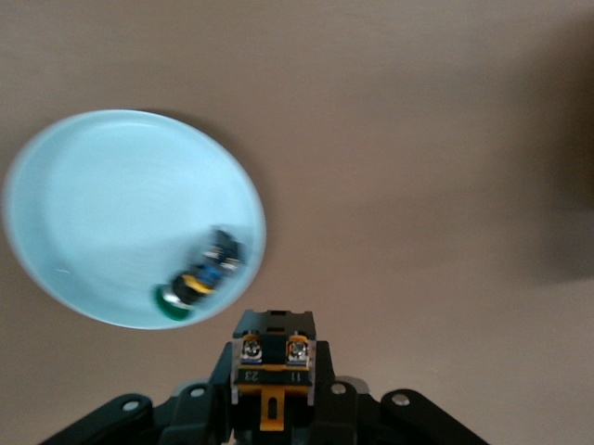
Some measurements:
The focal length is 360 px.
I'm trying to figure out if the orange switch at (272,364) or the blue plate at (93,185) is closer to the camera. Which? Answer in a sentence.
It's the orange switch.
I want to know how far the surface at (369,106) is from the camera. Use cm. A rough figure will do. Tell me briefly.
Close to 28 cm.
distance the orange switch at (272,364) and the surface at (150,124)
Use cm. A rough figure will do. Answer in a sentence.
It comes to 22 cm.
